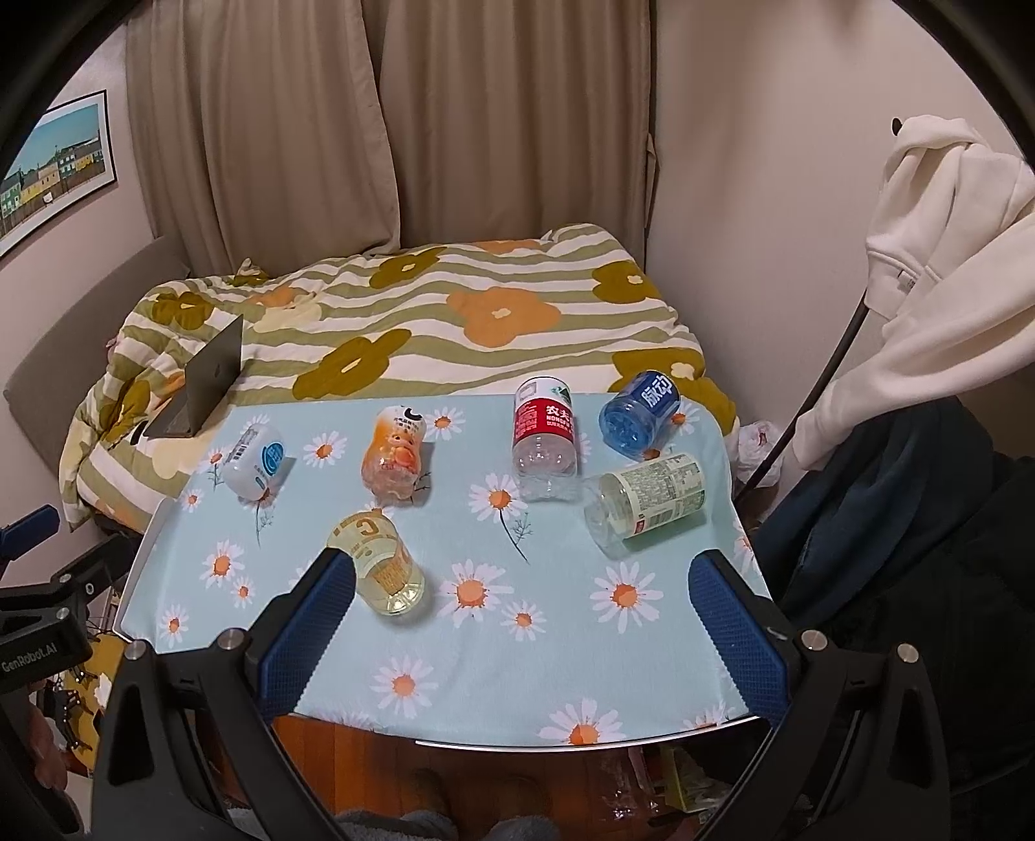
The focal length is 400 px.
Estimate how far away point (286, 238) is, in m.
1.351
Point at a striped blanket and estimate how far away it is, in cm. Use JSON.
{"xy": [479, 316], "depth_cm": 97.7}
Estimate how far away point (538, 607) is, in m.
0.321
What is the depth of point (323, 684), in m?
0.264
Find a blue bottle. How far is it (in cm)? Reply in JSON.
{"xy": [634, 418], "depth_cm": 40.0}
